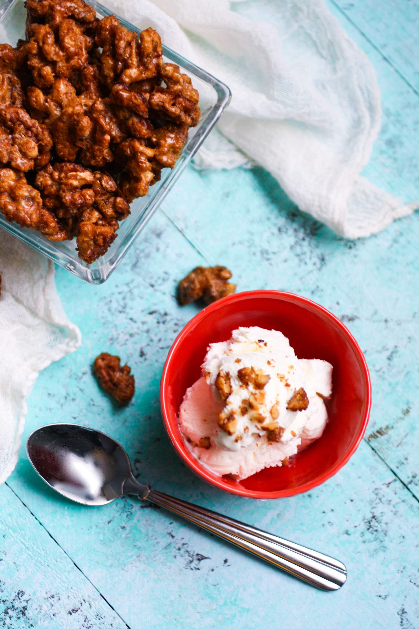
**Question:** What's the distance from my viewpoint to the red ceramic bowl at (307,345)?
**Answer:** Somewhere near 33.8 centimetres.

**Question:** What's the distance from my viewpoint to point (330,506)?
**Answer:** Somewhere near 35.7 centimetres.

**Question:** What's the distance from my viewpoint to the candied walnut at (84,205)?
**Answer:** Somewhere near 29.2 centimetres.

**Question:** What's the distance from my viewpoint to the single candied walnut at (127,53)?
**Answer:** Somewhere near 29.0 centimetres.

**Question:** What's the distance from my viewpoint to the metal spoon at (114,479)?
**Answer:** Somewhere near 34.3 centimetres.

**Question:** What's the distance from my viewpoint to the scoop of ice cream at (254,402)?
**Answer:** Somewhere near 28.7 centimetres.

